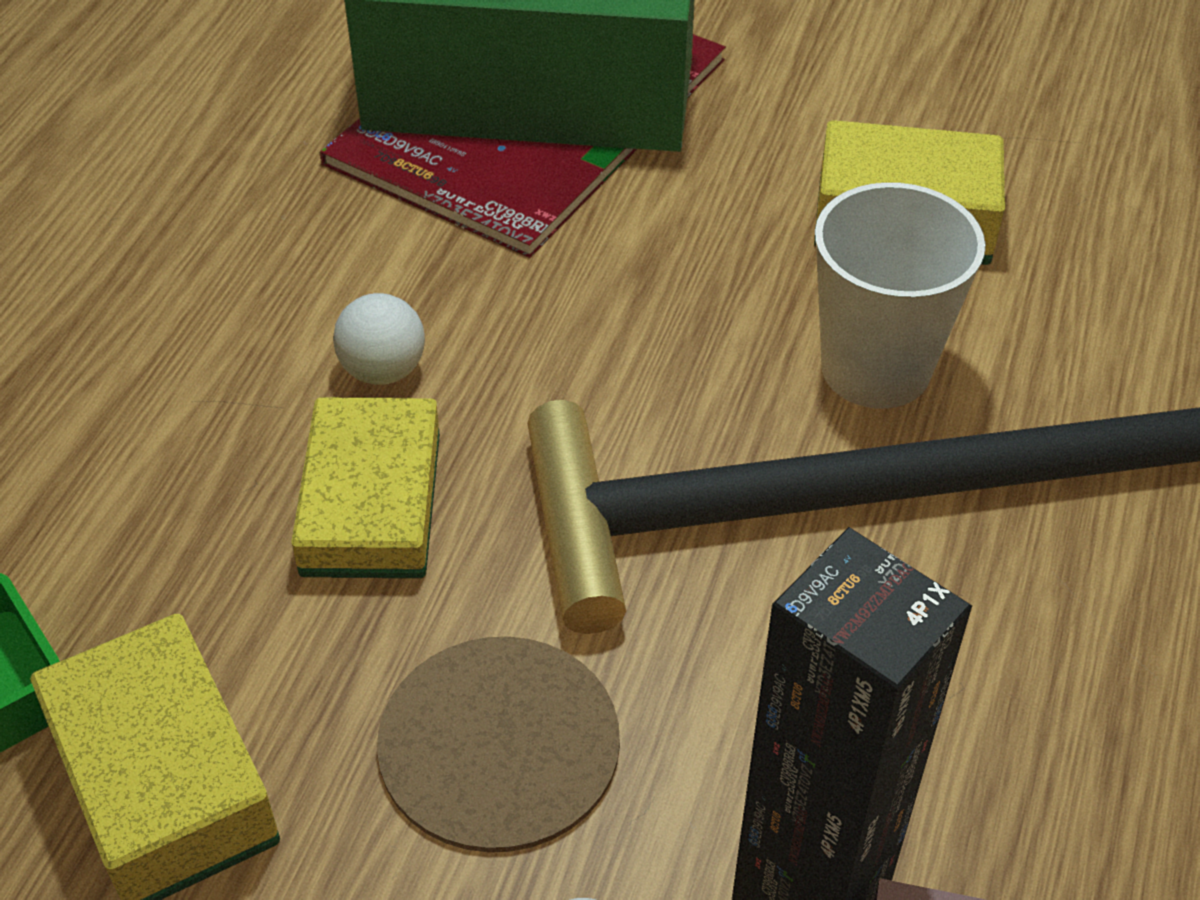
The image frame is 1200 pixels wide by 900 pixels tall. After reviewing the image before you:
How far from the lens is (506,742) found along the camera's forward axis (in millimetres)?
667

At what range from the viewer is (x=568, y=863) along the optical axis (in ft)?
2.09

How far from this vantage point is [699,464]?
2.516ft

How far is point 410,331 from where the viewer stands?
0.78m

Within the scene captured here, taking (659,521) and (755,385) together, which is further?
(755,385)

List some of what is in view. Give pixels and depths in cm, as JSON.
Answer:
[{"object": "coaster", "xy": [498, 744], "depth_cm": 66.6}, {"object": "hammer", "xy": [803, 485], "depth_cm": 73.0}]

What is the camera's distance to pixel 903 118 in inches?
36.69

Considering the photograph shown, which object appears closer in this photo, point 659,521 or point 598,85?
point 659,521

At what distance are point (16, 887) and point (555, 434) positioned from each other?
0.29 m

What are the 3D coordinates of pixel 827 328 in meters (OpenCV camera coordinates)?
(0.104, -0.056, 0.768)

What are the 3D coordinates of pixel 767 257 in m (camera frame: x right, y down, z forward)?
(0.086, -0.099, 0.858)

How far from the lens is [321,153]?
0.90 metres

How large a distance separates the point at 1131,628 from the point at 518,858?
10.90 inches

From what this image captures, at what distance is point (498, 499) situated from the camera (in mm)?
753

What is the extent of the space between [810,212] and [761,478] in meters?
0.21

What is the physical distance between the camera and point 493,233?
0.86 m

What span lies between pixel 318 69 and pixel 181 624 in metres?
0.41

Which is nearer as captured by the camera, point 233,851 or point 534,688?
point 233,851
